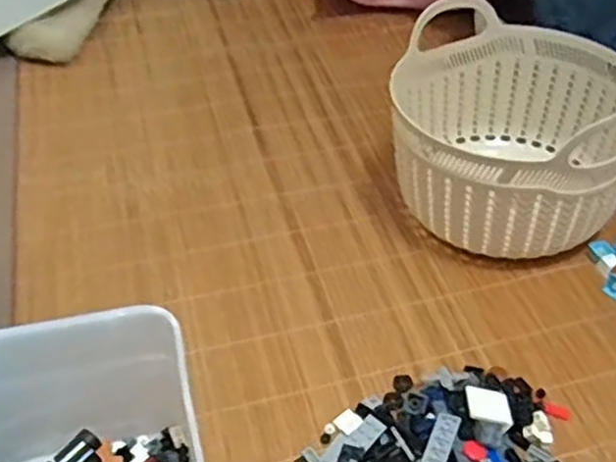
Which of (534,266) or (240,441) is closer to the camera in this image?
(240,441)

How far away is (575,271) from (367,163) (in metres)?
0.245

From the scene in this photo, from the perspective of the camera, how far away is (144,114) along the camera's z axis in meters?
0.838

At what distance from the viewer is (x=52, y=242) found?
0.685 meters

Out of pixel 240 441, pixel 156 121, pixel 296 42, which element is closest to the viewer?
pixel 240 441

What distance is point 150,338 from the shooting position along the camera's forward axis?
46.0 centimetres

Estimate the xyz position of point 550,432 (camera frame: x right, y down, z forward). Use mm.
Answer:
(174, 144, 493)

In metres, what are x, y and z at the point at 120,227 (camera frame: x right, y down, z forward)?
(-0.170, -0.001, 0.698)

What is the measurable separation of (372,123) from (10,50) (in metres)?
0.449

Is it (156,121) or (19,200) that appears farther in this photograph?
(156,121)

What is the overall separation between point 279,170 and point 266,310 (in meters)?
0.191

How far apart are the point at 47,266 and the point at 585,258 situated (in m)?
0.473

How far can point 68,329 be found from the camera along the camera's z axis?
1.482ft

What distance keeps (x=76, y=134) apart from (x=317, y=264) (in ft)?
1.084

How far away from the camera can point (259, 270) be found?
0.645m

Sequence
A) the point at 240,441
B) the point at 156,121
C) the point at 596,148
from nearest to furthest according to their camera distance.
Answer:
the point at 240,441, the point at 596,148, the point at 156,121

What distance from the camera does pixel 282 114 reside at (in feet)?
2.730

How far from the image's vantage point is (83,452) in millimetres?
401

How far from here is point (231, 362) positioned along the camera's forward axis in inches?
22.43

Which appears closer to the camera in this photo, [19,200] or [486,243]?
[486,243]

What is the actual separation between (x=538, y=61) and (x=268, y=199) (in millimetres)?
303

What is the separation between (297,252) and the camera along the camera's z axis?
659 mm

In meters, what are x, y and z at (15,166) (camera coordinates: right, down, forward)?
(-0.290, -0.062, 0.777)
